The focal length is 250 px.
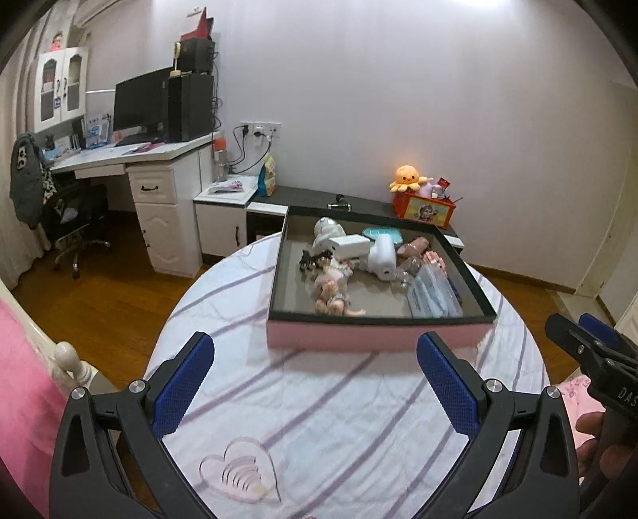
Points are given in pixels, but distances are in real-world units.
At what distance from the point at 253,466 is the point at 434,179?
62.25 inches

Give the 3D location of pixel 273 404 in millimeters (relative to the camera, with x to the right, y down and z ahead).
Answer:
(-37, 132, 200)

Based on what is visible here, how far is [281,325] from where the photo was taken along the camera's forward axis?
0.231 m

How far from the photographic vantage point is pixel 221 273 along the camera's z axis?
33.6 cm

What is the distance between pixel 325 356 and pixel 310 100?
4.385 feet

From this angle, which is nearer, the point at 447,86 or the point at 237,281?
the point at 237,281

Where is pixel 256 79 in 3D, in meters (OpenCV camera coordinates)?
(-0.313, -1.031, 1.078)

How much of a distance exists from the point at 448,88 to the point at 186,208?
1590 millimetres

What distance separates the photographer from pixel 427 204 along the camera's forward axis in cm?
121.5

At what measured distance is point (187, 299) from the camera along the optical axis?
28.8 cm

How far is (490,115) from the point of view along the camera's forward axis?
1002 mm

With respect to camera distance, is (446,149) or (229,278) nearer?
(229,278)

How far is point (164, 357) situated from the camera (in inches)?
8.52

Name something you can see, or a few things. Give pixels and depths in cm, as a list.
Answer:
- pink-sided tray (374,335): 24.1 cm

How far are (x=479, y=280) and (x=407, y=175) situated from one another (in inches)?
37.83

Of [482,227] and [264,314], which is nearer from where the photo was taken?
[264,314]

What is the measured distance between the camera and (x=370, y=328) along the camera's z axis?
0.234 metres

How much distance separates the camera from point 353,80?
1.049 m
